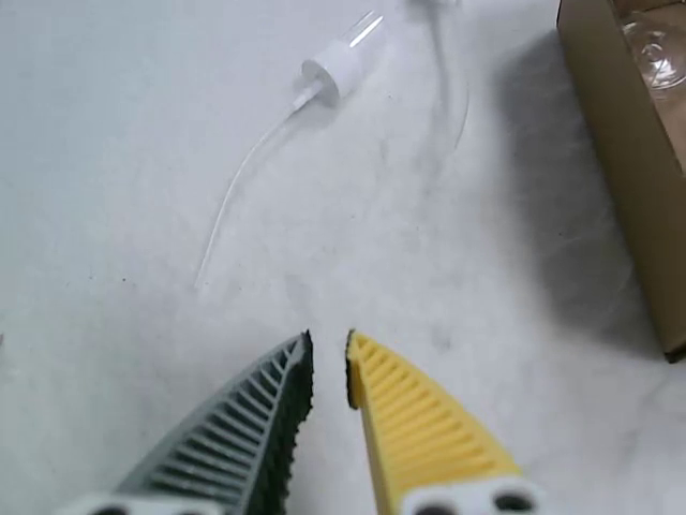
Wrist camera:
- Of the two, the spot at (412,487) and the spot at (38,269), which one is farther back?
= spot at (38,269)
- Is the spot at (546,300) more distant from the camera than 41 centimetres? Yes or no?
= no
- Distance of the spot at (390,120) from the lens in centimeters? No need to be exact.
= 22
- Is it the spot at (115,411) or the thin dip tube located at (341,63) that's farther from the camera?
= thin dip tube located at (341,63)
